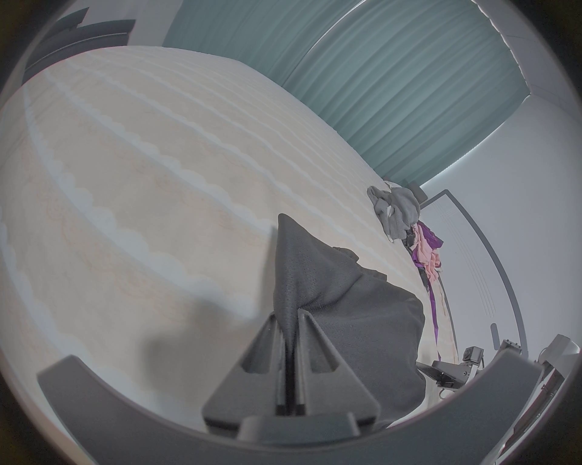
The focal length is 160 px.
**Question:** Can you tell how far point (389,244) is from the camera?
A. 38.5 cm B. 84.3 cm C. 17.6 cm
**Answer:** A

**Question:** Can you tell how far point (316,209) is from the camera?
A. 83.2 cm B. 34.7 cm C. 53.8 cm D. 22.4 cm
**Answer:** D

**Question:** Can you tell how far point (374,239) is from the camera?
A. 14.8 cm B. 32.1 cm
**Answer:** B

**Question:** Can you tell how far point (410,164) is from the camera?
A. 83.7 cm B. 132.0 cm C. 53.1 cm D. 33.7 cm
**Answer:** B

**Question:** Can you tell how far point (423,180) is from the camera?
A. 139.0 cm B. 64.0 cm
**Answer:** A

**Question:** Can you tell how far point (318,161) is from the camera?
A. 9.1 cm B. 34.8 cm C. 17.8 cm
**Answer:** B

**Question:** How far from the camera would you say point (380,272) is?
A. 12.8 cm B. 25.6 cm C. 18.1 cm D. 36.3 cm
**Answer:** B

